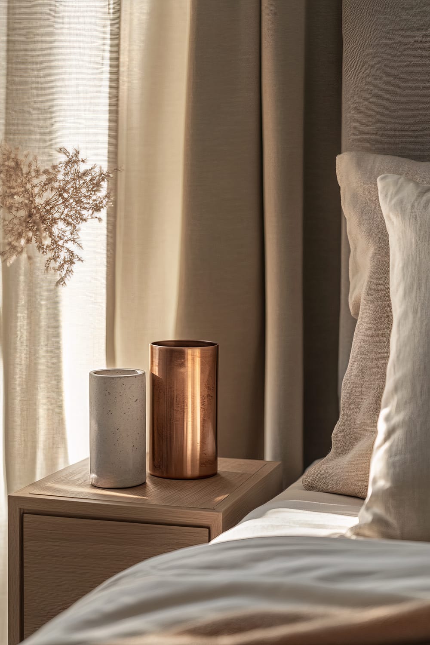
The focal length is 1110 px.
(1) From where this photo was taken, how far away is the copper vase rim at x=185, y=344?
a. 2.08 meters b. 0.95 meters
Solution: a. 2.08 meters
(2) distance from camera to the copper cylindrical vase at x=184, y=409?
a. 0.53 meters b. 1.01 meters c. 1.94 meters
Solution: c. 1.94 meters
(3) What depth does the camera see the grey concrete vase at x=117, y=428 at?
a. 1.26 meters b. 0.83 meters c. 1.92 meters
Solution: c. 1.92 meters
